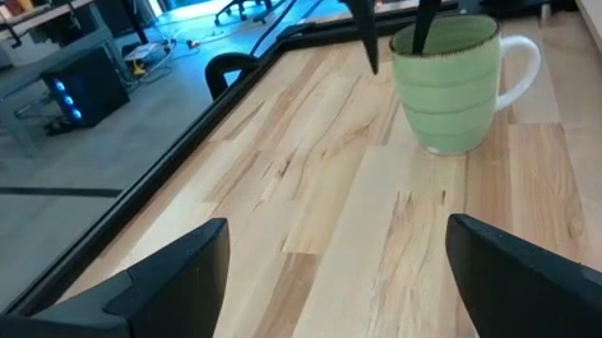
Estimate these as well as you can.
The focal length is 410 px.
the light green mug seen at (451, 97) depth - 326 mm
depth gap the spot at (20, 101) vs the spot at (434, 280) - 3132 mm
the spot at (32, 266) depth (from camera) - 1872 mm
